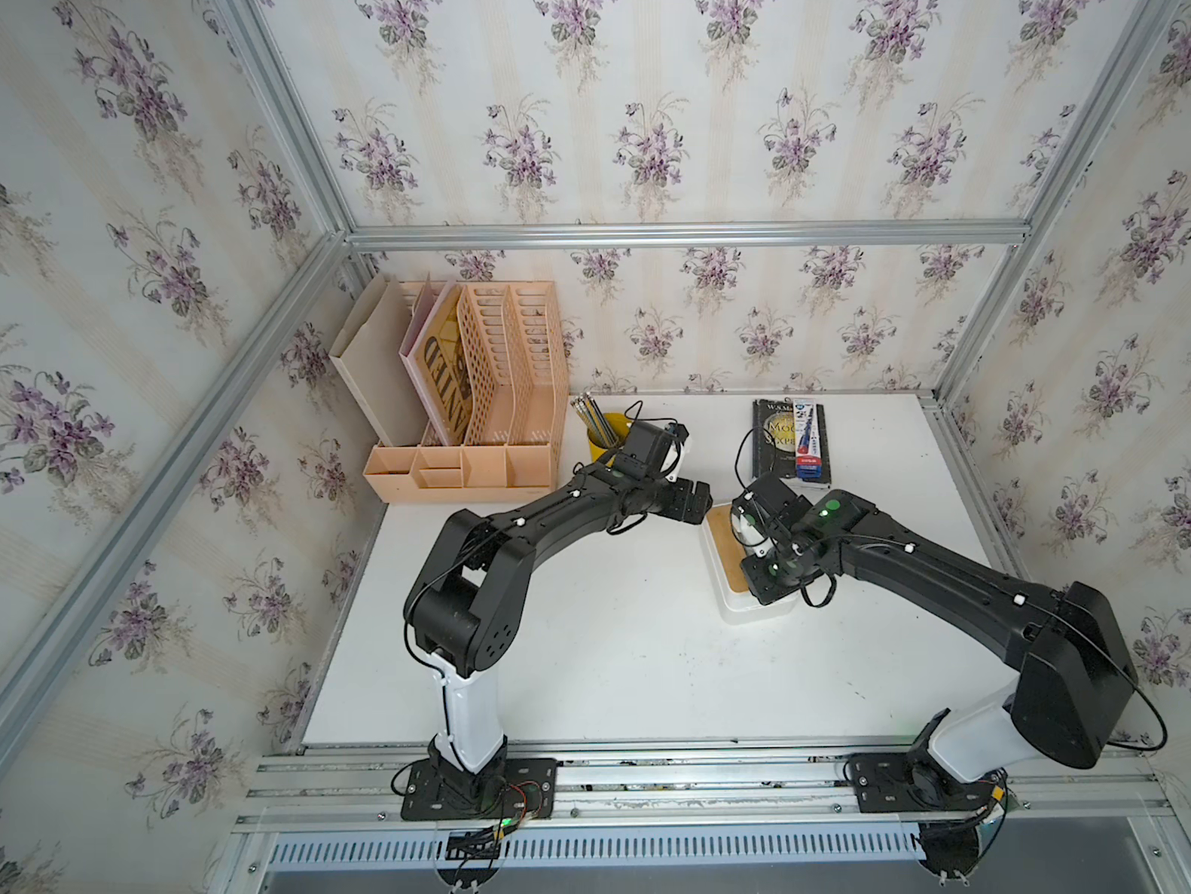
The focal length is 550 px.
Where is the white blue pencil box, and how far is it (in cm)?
(807, 418), 114.3 cm
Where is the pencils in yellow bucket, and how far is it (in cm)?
(592, 417), 98.8 cm
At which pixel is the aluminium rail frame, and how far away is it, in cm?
(1078, 818), 76.3 cm
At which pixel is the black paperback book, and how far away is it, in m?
(774, 445), 1.122 m
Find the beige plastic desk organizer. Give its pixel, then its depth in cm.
(493, 356), 117.0 cm
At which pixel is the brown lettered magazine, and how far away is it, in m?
(441, 347), 0.954 m
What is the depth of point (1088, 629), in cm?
43.4
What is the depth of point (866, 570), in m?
0.547
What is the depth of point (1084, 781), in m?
0.765
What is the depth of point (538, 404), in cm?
121.3
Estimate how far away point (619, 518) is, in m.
0.699
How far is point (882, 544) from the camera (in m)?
0.535
